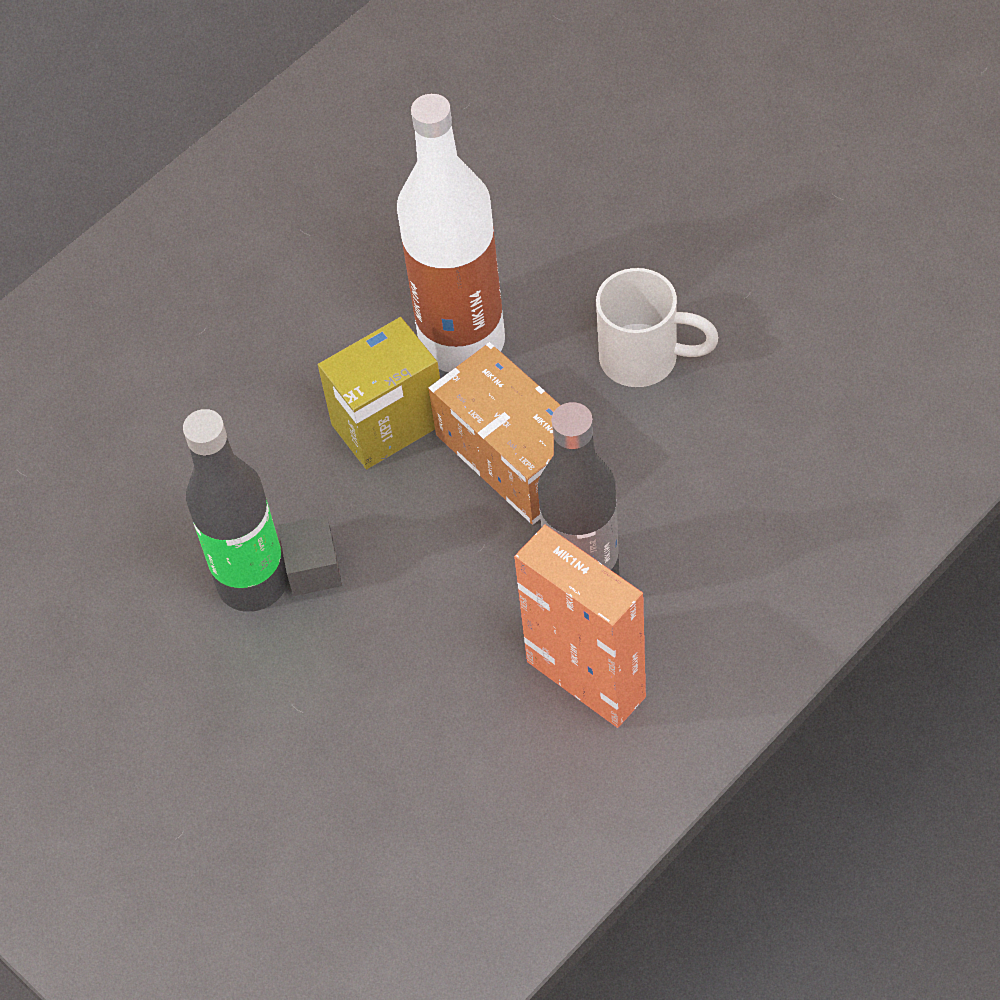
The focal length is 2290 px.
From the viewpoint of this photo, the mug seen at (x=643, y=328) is 2.00 metres away.
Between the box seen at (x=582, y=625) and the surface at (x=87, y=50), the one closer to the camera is the box seen at (x=582, y=625).
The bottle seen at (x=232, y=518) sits 1.76 metres from the camera.
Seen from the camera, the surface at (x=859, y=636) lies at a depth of 1.83 metres.
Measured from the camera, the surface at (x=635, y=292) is 1.97 metres away.
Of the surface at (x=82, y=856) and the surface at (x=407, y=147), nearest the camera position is the surface at (x=82, y=856).
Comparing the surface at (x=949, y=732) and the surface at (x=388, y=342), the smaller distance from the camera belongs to the surface at (x=388, y=342).
